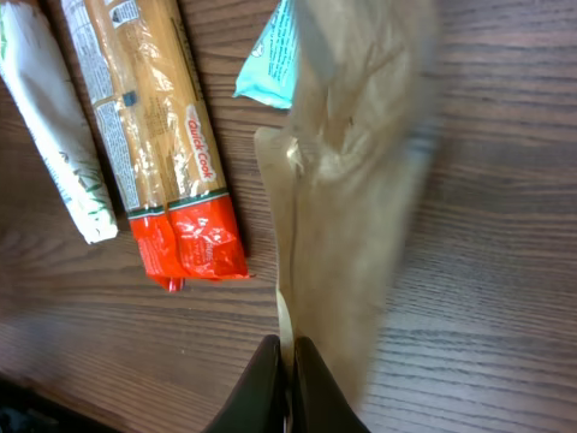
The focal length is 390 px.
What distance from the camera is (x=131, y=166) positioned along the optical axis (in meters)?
0.27

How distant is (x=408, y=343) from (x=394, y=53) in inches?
7.02

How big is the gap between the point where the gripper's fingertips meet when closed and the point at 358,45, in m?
0.17

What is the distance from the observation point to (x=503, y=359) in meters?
0.23

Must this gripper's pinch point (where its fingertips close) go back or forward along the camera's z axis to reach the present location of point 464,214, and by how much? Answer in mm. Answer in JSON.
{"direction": "forward", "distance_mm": 129}

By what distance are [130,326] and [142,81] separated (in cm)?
22.7

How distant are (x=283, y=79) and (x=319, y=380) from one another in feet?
0.58

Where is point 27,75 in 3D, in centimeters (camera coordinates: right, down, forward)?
(-19.3, -10.4, 28.3)

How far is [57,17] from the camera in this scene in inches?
12.24

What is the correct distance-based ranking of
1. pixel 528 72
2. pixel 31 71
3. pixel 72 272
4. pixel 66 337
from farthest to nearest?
pixel 66 337 → pixel 72 272 → pixel 31 71 → pixel 528 72

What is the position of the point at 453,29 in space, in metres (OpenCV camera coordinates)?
(0.087, -0.099, 0.205)

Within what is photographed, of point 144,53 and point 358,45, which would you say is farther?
point 144,53

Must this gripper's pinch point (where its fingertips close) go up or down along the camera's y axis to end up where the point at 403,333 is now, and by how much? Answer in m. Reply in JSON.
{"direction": "down", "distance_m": 0.042}

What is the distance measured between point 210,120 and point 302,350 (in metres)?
0.22

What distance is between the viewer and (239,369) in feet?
1.05

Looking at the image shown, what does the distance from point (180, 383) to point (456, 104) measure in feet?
1.04

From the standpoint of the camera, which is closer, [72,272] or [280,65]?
[280,65]

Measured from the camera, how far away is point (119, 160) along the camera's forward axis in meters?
0.27

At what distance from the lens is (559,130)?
19.7 centimetres

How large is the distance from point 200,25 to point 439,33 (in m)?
0.15

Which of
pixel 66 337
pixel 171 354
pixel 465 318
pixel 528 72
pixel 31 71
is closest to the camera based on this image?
pixel 528 72

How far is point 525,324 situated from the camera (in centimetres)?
22.4

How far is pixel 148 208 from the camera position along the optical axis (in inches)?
10.59

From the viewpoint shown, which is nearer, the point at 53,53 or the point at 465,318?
the point at 465,318

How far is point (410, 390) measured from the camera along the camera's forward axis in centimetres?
26.3

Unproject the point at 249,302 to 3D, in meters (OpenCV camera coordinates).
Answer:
(-0.030, 0.066, 0.301)

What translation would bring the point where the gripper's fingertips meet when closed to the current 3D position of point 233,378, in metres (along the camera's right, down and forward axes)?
(-0.045, 0.101, 0.231)
